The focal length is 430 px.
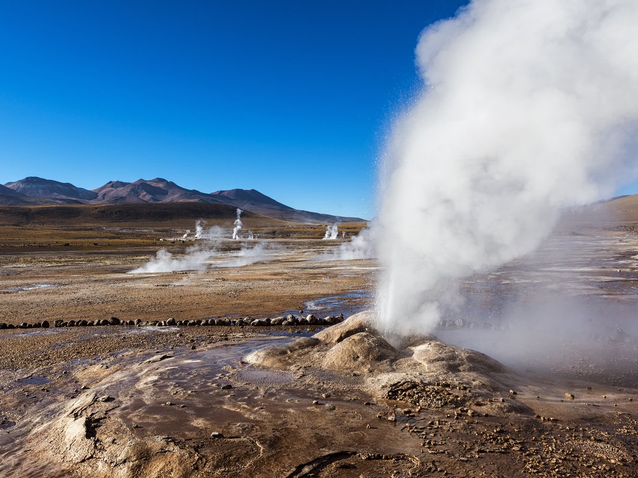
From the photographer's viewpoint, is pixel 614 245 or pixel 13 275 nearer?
pixel 13 275

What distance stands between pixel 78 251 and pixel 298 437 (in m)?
61.8

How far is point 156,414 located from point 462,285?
20.0m

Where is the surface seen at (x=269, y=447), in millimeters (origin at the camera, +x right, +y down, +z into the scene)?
(-675, 2844, 5858)

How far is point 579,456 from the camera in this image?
5.94 meters

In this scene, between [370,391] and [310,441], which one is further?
[370,391]

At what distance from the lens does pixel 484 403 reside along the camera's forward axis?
7.44 meters

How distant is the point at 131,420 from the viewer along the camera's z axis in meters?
6.50

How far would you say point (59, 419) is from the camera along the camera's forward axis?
270 inches

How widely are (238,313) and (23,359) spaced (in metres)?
7.68

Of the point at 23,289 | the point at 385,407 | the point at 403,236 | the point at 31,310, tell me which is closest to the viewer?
the point at 385,407

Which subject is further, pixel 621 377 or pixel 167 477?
pixel 621 377

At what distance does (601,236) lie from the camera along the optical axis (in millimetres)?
73158

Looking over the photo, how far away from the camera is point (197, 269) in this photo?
35070mm

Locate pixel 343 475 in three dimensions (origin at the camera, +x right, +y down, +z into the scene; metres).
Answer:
(0.29, 2.90, 5.33)

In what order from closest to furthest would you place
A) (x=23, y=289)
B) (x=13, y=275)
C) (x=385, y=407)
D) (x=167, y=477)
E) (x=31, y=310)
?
(x=167, y=477) → (x=385, y=407) → (x=31, y=310) → (x=23, y=289) → (x=13, y=275)

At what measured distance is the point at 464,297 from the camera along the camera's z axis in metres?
20.6

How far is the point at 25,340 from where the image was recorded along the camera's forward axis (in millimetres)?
12760

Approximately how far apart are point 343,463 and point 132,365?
6.20 m

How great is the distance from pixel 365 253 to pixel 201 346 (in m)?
39.2

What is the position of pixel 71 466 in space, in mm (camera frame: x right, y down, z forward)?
(-3302, 3038, 5553)

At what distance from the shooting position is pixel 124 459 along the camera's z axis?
556 centimetres

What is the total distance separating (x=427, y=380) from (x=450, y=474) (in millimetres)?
2871
